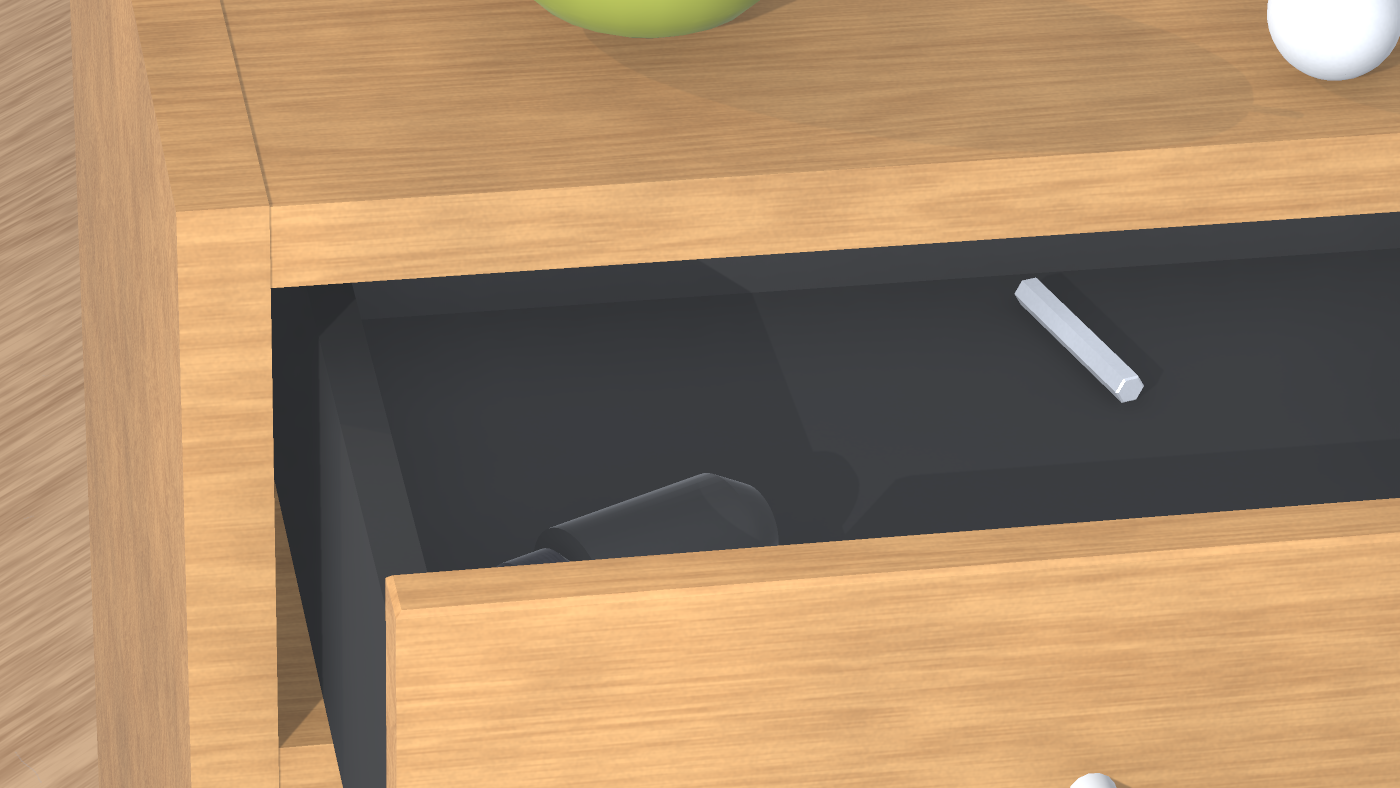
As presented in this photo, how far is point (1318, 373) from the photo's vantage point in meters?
1.088

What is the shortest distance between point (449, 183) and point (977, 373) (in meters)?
0.189

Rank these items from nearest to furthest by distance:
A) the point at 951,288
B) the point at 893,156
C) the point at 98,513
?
the point at 893,156, the point at 951,288, the point at 98,513

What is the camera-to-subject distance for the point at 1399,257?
113.0 cm

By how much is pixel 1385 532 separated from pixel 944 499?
184 millimetres

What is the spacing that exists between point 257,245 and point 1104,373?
22.1 cm

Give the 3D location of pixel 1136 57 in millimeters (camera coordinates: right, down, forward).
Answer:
(77, -59, 972)

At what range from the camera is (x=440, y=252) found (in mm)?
928

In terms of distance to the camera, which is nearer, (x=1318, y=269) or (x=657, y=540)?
(x=657, y=540)

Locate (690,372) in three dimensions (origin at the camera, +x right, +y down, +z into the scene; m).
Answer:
(-0.002, -0.004, 1.083)

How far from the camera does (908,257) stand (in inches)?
43.82

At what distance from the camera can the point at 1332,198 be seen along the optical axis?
0.954 metres

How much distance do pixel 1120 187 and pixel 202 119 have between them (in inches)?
6.19

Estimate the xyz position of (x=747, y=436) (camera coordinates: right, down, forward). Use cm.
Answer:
(0.9, 0.8, 106.2)

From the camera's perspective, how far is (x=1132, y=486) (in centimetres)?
105.0

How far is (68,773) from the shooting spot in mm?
2719

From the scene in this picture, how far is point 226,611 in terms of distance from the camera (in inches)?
37.62

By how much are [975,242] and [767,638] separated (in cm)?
26.9

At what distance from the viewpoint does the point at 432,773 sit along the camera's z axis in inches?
33.85

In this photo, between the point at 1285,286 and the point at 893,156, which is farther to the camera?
the point at 1285,286

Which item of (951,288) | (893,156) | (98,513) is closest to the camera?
(893,156)

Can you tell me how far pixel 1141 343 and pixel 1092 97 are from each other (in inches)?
5.73
